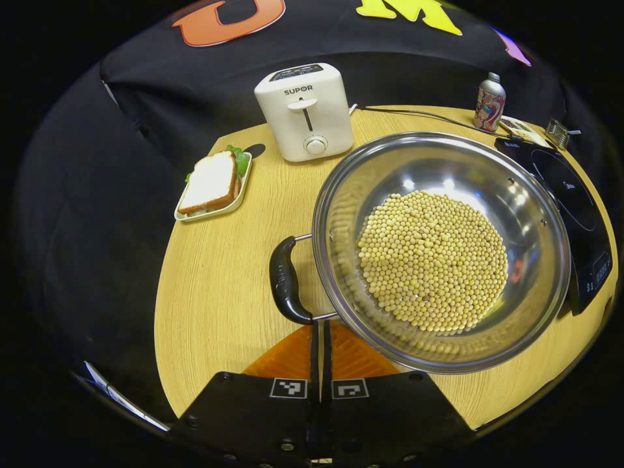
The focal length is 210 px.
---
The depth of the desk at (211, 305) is 9 inches.
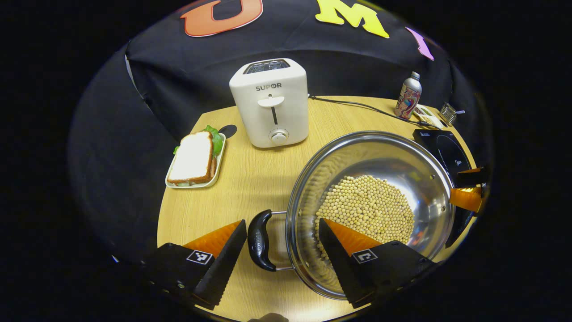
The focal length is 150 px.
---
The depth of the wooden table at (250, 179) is 10 inches.
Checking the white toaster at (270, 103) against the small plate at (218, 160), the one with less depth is the white toaster.
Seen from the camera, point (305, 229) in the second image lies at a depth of 6 inches.
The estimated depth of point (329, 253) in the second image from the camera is 4 inches.
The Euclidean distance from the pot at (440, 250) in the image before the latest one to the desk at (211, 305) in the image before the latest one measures 11 inches.
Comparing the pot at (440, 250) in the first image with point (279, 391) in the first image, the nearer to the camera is point (279, 391) in the first image.
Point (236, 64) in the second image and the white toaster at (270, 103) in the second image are 13 inches apart.
